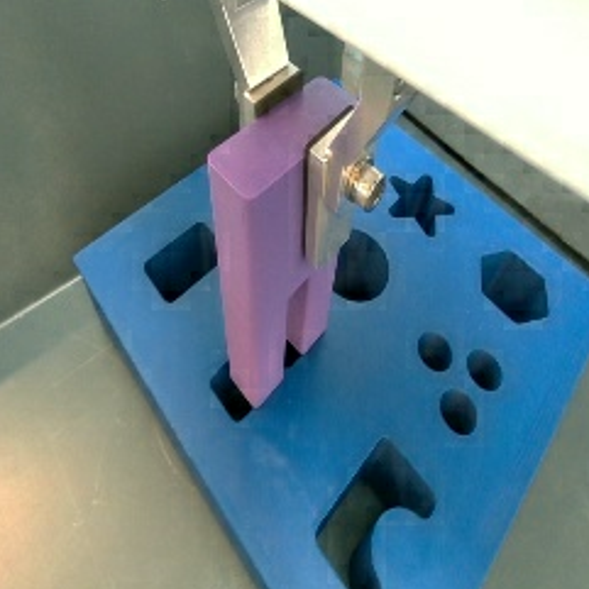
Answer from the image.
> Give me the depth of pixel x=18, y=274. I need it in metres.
I'd say 0.242 metres.
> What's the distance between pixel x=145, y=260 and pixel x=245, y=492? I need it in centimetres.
Straight line: 11.5 centimetres.
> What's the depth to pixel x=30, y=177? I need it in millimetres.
Pixel x=30, y=177 sits about 228 millimetres away.
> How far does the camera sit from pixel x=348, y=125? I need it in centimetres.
Estimated at 11.3 centimetres.
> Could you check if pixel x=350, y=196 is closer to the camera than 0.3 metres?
Yes.
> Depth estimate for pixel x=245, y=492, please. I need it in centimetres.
The camera is 16.5 centimetres from pixel x=245, y=492.
